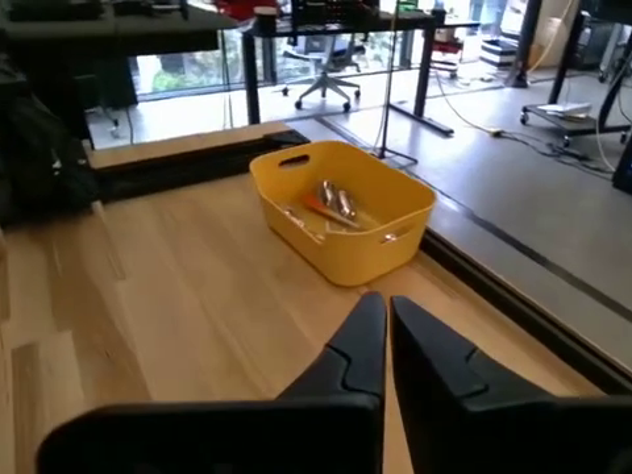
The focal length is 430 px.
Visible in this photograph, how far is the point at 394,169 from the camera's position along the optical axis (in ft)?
1.652

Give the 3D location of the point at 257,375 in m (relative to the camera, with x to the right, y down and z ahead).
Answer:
(-0.048, 0.116, 0.362)

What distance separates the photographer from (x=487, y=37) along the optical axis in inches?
171.27

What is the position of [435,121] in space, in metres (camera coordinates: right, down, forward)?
(0.905, -0.873, 3.165)

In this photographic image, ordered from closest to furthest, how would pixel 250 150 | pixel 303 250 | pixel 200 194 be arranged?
pixel 303 250
pixel 200 194
pixel 250 150

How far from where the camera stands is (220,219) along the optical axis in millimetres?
559

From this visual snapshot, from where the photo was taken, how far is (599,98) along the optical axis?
340.7 cm

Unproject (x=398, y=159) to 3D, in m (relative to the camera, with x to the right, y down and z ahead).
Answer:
(0.523, -0.487, 2.665)

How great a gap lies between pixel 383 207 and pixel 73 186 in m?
0.384

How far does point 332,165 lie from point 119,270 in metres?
0.285

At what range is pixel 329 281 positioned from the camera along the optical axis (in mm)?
460

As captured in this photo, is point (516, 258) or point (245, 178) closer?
point (245, 178)

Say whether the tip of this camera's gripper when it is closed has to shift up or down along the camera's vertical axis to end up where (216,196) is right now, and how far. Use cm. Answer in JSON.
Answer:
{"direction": "up", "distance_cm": 7.4}

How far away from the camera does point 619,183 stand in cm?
241.2

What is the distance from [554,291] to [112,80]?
297.8 cm

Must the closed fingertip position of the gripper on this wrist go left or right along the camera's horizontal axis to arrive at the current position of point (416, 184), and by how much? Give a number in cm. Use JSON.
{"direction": "right", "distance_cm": 9.4}

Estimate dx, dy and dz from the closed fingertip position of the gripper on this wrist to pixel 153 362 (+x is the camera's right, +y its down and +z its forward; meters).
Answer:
(-0.157, 0.088, 0.266)

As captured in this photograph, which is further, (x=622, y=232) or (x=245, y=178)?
(x=622, y=232)

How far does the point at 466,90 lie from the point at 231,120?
7.508 ft

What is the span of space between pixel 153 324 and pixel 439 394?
390mm

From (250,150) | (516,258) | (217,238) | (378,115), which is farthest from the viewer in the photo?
(378,115)

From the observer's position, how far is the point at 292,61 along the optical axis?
3.438 metres

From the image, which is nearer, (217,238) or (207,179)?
(217,238)

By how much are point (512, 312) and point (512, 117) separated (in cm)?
341.1

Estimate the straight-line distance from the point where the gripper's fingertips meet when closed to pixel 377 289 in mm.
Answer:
346

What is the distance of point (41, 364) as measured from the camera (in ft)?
1.227

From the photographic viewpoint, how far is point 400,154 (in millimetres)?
2742
